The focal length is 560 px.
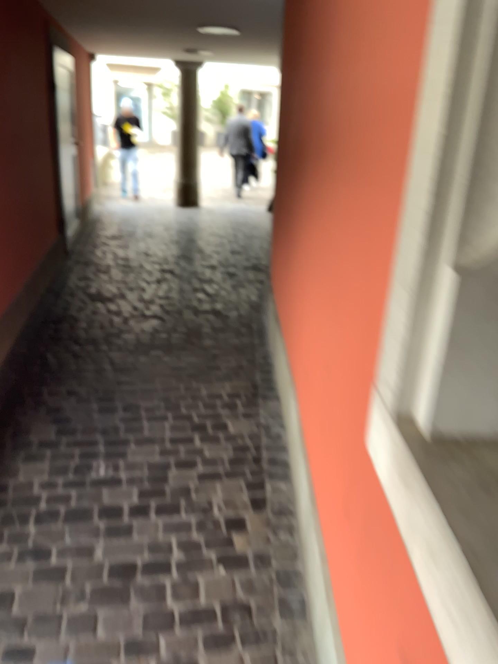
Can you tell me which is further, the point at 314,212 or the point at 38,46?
the point at 38,46

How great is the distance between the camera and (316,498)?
1.57 metres

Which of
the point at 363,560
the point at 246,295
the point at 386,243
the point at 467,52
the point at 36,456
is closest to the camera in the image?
the point at 467,52

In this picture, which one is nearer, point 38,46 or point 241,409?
point 241,409

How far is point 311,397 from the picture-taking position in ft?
6.31

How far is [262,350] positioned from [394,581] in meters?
2.60

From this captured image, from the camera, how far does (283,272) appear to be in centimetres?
285

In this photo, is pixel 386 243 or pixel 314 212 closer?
pixel 386 243

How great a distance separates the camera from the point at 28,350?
128 inches

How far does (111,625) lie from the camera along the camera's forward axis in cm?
153

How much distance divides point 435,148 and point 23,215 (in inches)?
130

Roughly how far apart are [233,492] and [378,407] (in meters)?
1.28

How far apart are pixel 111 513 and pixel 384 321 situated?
54.5 inches

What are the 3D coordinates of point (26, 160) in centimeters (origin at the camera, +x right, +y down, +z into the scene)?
(-143, -106, 362)

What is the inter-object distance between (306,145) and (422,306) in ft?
6.03

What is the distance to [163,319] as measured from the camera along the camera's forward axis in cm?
384

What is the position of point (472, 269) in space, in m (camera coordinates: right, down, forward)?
(0.30, -0.07, 0.75)

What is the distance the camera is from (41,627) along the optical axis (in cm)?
152

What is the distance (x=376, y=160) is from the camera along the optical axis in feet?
3.73

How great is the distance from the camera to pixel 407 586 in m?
0.82

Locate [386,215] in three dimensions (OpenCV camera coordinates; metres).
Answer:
(0.25, -0.20, 1.01)

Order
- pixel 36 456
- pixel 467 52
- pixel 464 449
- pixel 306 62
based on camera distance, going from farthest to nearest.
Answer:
pixel 306 62 → pixel 36 456 → pixel 464 449 → pixel 467 52

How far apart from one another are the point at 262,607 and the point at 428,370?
3.67 ft
